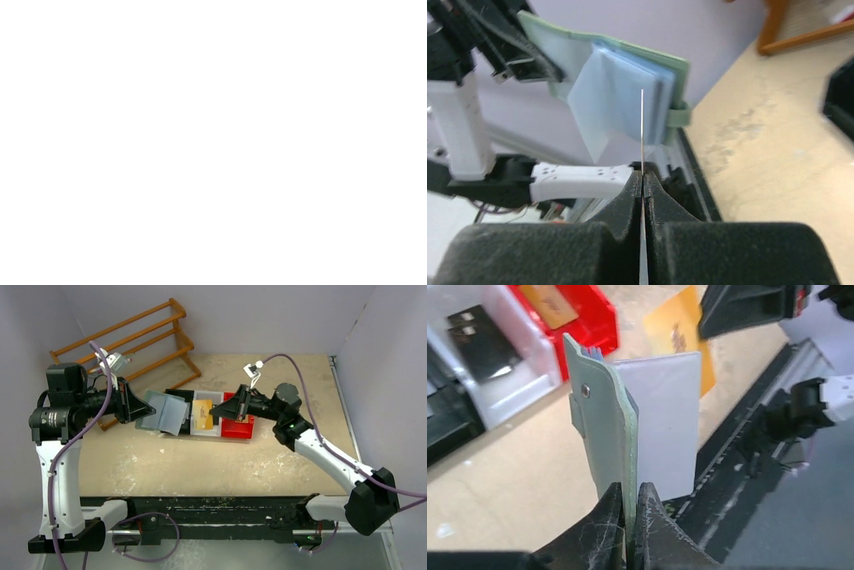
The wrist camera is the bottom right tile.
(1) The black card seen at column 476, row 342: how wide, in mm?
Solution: About 67 millimetres, judging by the image.
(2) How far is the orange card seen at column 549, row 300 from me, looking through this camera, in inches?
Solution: Roughly 22.8 inches.
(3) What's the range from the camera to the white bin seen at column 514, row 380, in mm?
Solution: About 517 millimetres from the camera.
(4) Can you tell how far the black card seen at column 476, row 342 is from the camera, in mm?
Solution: Its depth is about 504 millimetres.
